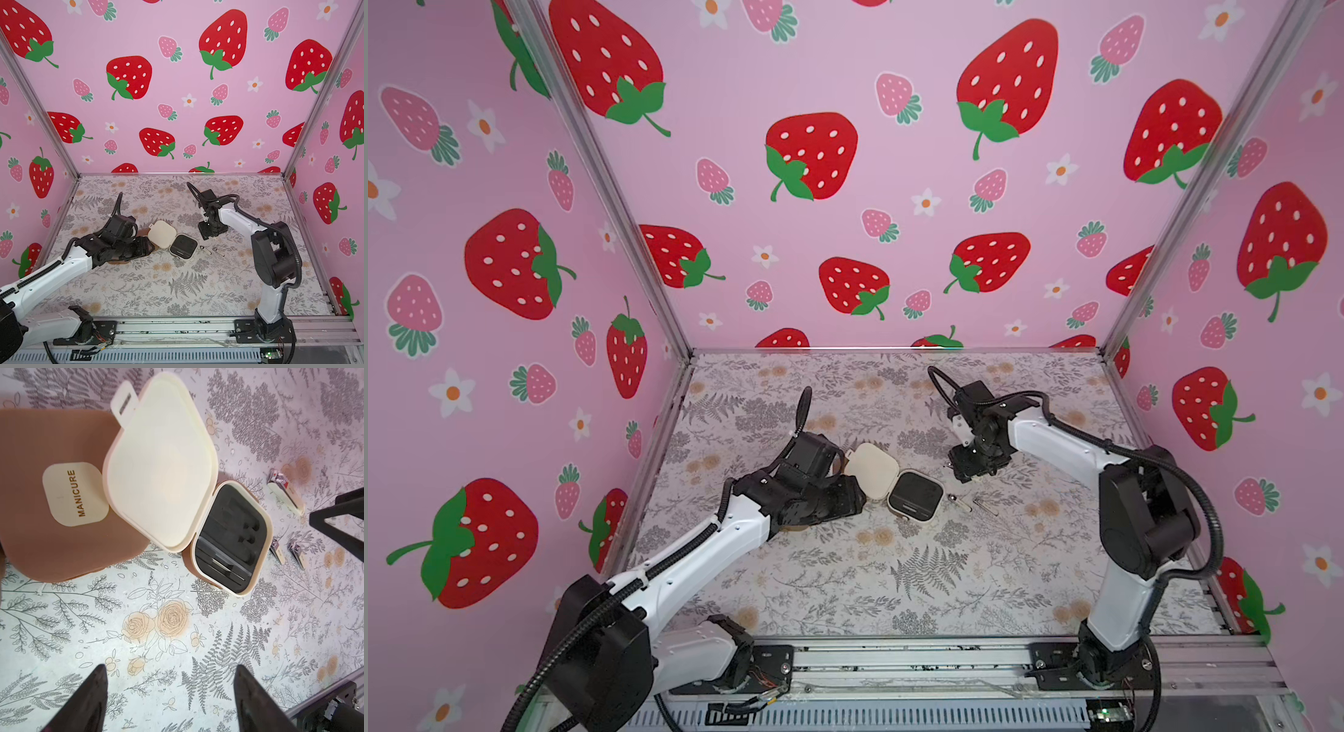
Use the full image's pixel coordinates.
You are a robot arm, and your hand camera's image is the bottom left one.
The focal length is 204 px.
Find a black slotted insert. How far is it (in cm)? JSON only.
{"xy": [233, 525], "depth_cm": 22.8}
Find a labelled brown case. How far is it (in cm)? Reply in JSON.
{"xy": [20, 462], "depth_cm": 12.7}
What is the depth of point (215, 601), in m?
0.242
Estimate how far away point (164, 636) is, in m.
0.214
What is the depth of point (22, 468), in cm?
12.8
